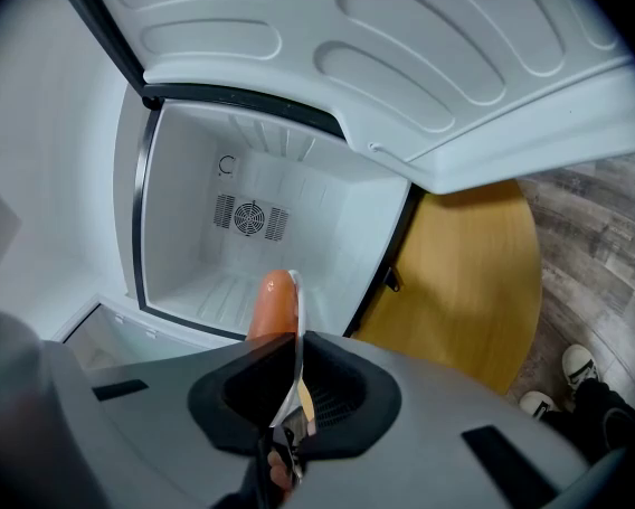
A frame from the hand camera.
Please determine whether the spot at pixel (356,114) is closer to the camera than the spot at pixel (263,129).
yes

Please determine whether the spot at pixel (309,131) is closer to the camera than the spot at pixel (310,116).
no

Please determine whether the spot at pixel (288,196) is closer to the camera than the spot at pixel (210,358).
no

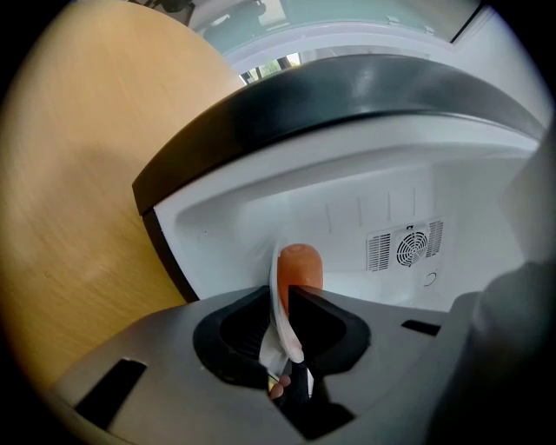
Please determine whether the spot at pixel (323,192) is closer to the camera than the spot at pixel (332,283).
yes

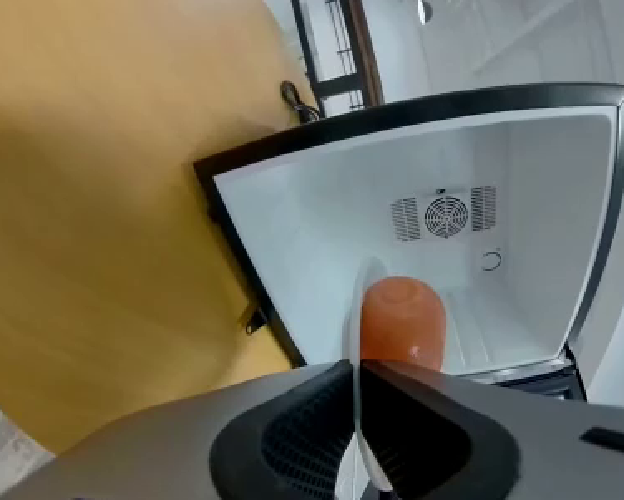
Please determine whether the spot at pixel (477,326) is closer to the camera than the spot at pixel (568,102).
no

